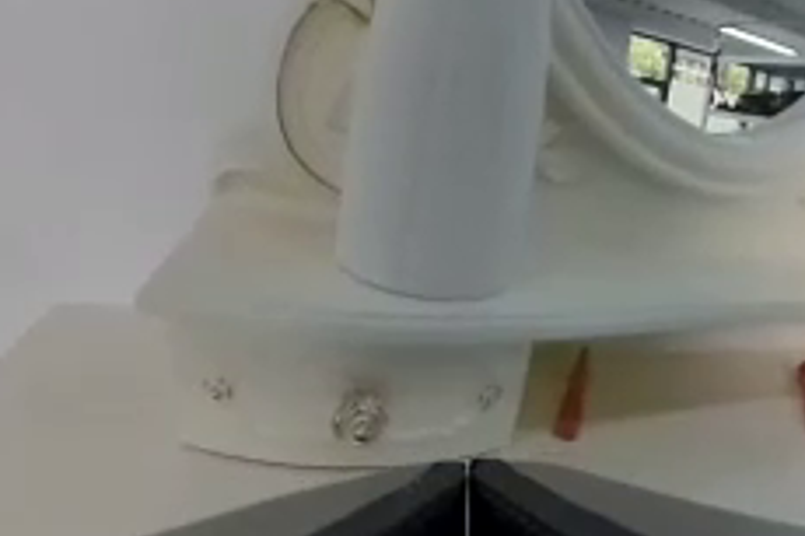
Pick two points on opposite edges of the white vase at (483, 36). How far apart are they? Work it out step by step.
True size ~ 7.8 cm
Endpoints: (375, 23), (549, 45)
Size in the image = sqrt((549 - 375)**2 + (45 - 23)**2) = 175 px
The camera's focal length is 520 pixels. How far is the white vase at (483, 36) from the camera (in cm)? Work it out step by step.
Depth = focal length * true size / size in the image = 520 * 7.8 / 175 = 23.2 cm
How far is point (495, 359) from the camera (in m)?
0.249
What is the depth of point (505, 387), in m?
0.258
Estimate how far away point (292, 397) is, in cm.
22.1
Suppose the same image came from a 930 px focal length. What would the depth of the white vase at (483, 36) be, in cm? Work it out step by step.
Depth = focal length * true size / size in the image = 930 * 7.8 / 175 = 41.5 cm
